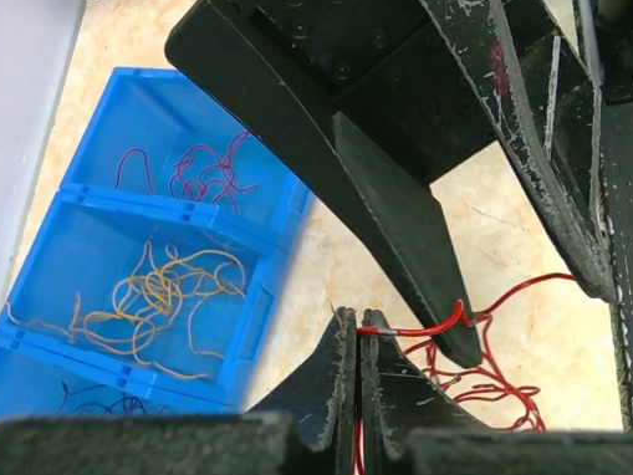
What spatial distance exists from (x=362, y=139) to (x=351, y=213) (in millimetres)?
31

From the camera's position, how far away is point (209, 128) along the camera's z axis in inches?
26.13

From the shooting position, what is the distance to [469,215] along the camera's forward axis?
0.513 m

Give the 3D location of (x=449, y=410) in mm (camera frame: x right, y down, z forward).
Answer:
(20, 26, 79)

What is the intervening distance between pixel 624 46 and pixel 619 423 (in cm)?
35.0

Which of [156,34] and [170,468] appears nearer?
[170,468]

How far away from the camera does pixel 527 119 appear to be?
0.126 meters

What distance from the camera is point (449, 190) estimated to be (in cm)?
53.1

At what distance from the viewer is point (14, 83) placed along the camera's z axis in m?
0.798

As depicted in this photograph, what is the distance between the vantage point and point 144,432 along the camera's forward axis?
0.035 m

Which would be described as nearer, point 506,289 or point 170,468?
point 170,468

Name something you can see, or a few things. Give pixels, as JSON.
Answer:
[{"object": "red cable", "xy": [433, 330]}]

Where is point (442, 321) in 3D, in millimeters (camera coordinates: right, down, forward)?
(33, 22, 137)

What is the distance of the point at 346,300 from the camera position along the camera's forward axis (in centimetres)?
53.0

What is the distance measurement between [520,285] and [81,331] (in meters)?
0.449

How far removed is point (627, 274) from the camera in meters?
0.437

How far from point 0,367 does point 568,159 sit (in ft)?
1.846

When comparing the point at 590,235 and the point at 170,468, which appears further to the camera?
the point at 590,235
